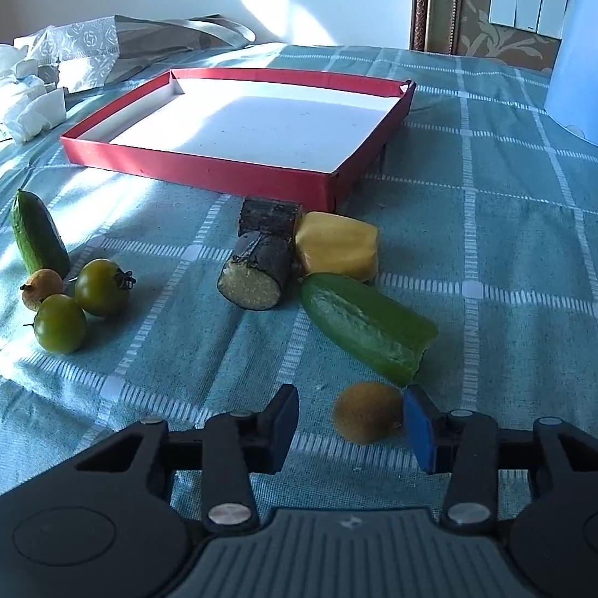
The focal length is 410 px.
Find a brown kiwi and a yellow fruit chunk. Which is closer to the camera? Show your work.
Brown kiwi: pixel (368, 412), depth ≈ 16.3 cm
Yellow fruit chunk: pixel (338, 245), depth ≈ 22.6 cm
Compare the depths: 16.3 < 22.6
Answer: brown kiwi
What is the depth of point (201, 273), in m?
0.241
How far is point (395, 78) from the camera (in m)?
0.458
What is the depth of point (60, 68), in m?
0.475
